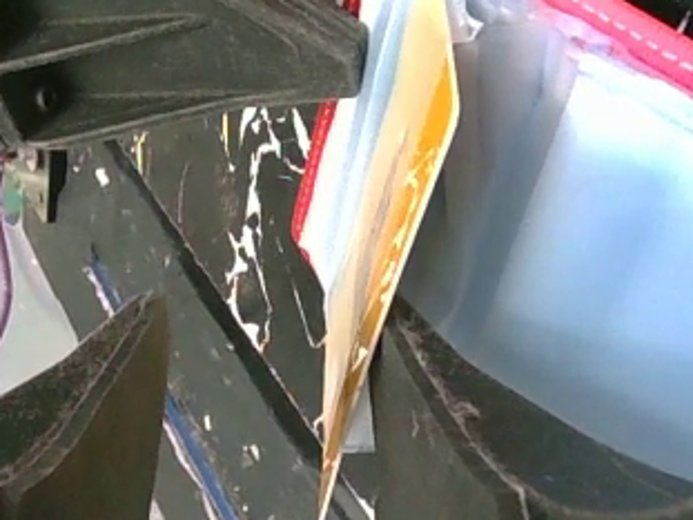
Query: How far is the spot at (547, 61) from me, looking through this camera? (in centimetres)
Result: 14.4 cm.
Query: From the camera, how far is the spot at (493, 518)? (in centimetres)
Result: 6.7 cm.
Query: What's farther from the viewpoint: the spot at (301, 246) or the spot at (633, 121)?
Result: The spot at (301, 246).
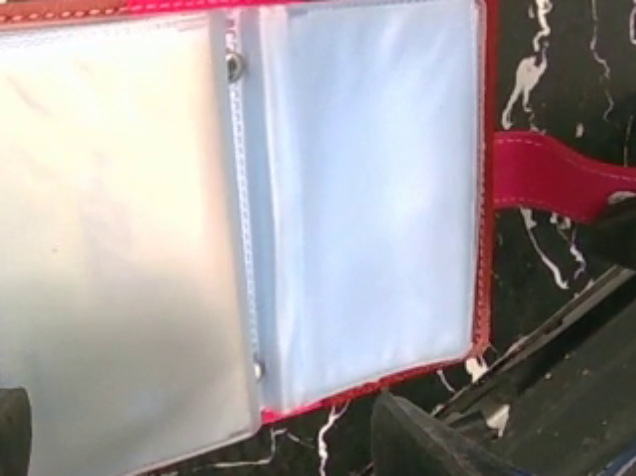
Query: How far is the spot at (76, 122) from me, looking through this camera? (in centimetres)
Result: 14.8 cm.
Query: From the camera, how far is the spot at (220, 194)? (in centimetres)
Result: 17.0 cm.
Query: What's farther from the viewpoint: the spot at (144, 22) or the spot at (381, 339)?
Result: The spot at (381, 339).
